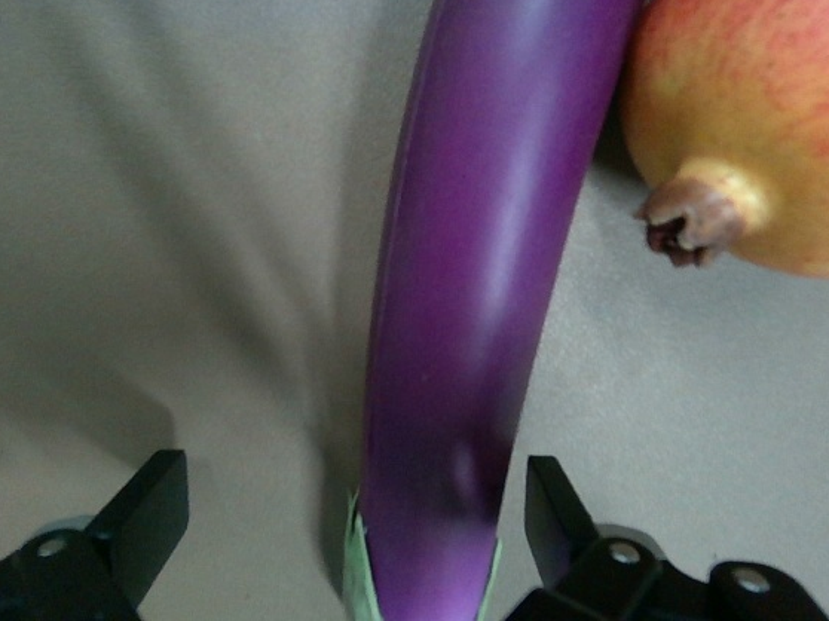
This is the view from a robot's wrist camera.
**Question:** With x increasing rightward in the image, would sorting the list [the eggplant, the red fruit at (761, 132)] by ascending x leave it unchanged?
**Answer:** Yes

**Question:** Going left to right through the image, is the red fruit at (761, 132) the first of the eggplant and the red fruit at (761, 132) you would count?
**Answer:** No

